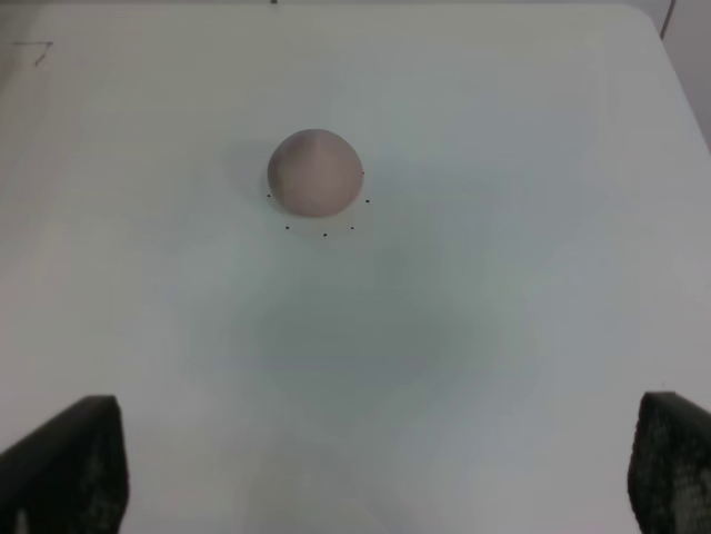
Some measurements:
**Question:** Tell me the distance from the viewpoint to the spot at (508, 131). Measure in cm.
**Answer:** Somewhere near 57.2 cm.

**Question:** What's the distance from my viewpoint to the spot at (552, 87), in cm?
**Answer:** Maybe 61.2 cm.

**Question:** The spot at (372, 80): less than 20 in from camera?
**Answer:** no

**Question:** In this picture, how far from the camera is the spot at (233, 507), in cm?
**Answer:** Roughly 36.7 cm from the viewpoint.

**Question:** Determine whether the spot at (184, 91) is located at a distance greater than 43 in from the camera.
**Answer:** no

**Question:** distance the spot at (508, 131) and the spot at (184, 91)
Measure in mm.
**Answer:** Roughly 281 mm.

